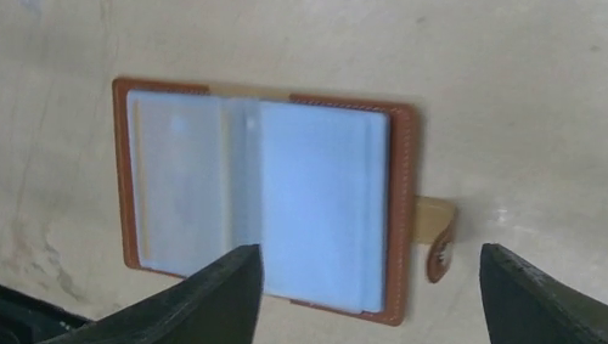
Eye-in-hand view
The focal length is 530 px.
Which object lies further away from the lens, the spot at (191, 203) or the spot at (356, 73)? Return JSON.
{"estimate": "spot at (191, 203)"}
Compared with the spot at (534, 270), is the spot at (224, 227) farther from the camera? Return JSON.
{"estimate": true}
depth from camera for the spot at (146, 254)
Answer in centimeters. Roughly is fine. Return JSON.
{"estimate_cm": 29}
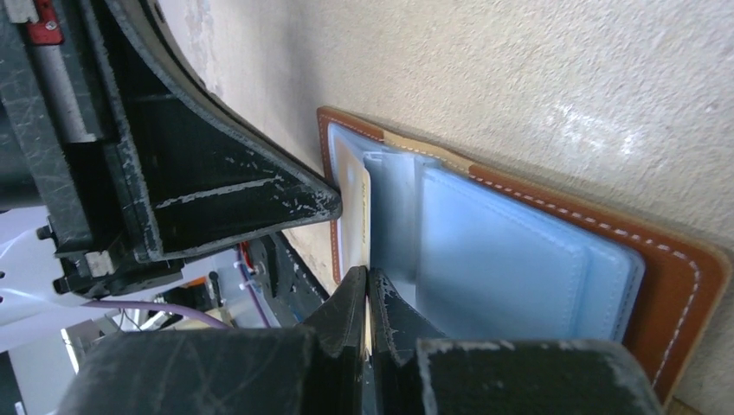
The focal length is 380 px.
Which object lies further away from the lens, the spot at (383, 238) or the spot at (338, 169)? Return JSON.
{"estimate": "spot at (338, 169)"}
Compared with the spot at (680, 379), is the spot at (315, 174) farther from the camera? Return JSON.
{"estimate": true}
depth from camera for the spot at (460, 224)
Answer in centimeters. Roughly is fine. Return JSON.
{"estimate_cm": 11}
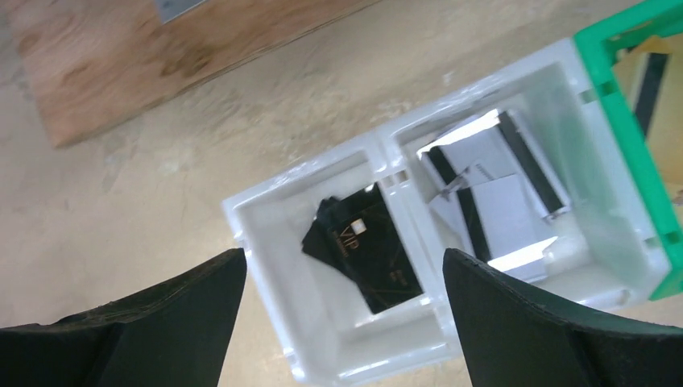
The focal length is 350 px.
Which object lies further away from the lens, the spot at (444, 76) or the spot at (6, 208)? Return JSON.
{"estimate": "spot at (6, 208)"}
Compared with the spot at (133, 105), is the spot at (105, 322) farther from the camera? Return JSON.
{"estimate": false}
depth from camera for the spot at (549, 364)
Answer in centimeters. Roughly is fine. Return JSON.
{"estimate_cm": 7}
